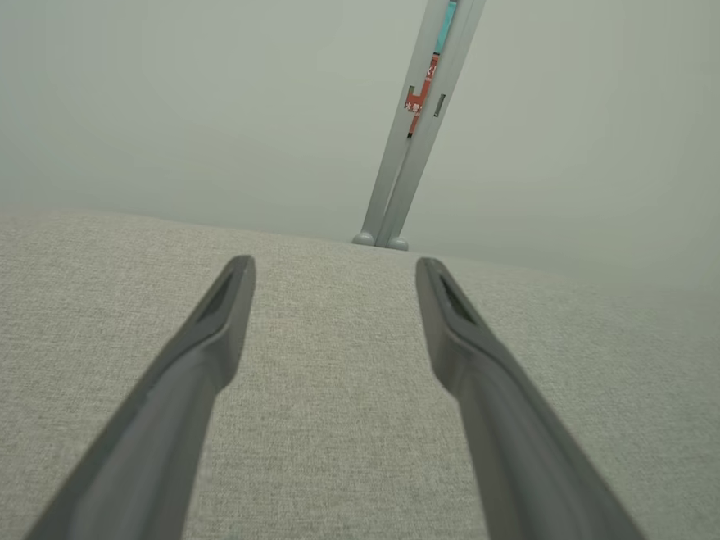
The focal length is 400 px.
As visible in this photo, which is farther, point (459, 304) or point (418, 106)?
point (418, 106)

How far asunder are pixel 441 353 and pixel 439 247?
0.718 meters

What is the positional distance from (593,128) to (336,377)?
0.697 meters

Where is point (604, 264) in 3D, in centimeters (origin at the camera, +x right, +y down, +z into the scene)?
(51.6, -1.3, 89.0)

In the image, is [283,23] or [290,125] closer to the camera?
[283,23]

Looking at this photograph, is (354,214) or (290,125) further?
(354,214)

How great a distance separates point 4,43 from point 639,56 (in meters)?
0.961

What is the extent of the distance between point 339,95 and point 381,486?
550mm

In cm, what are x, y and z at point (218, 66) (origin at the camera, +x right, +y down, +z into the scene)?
(-20.4, -29.6, 54.5)

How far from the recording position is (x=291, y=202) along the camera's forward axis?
683 mm

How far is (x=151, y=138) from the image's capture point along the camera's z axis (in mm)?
580

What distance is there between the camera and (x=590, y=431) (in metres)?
0.267

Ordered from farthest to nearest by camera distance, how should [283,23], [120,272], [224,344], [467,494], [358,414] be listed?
[283,23] → [120,272] → [358,414] → [467,494] → [224,344]

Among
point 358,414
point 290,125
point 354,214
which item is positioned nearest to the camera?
point 358,414

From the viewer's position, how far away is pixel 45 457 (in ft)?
0.526

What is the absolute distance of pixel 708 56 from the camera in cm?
67.8

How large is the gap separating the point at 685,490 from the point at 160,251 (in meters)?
0.386

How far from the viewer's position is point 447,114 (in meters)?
0.650

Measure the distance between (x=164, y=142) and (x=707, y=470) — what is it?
69.4 centimetres

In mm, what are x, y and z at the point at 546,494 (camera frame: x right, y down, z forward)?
(26, 31, 58)

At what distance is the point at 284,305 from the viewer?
0.289 metres

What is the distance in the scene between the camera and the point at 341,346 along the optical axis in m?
0.268

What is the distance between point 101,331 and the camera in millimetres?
224
